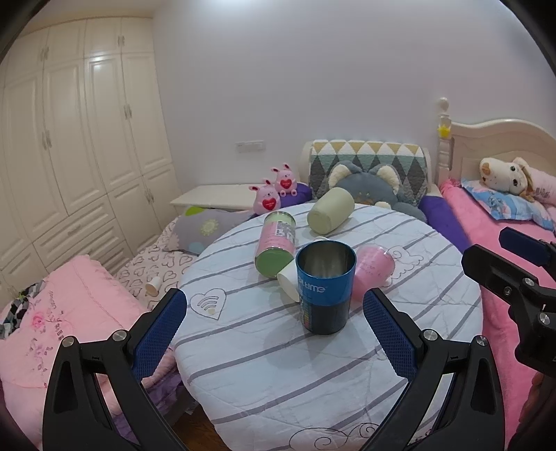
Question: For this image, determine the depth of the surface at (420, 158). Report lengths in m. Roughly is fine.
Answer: 0.9

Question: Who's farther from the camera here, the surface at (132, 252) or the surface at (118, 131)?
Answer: surface at (132, 252)

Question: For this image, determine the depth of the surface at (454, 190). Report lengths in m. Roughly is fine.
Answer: 0.8

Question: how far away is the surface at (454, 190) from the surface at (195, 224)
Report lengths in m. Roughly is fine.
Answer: 1.5

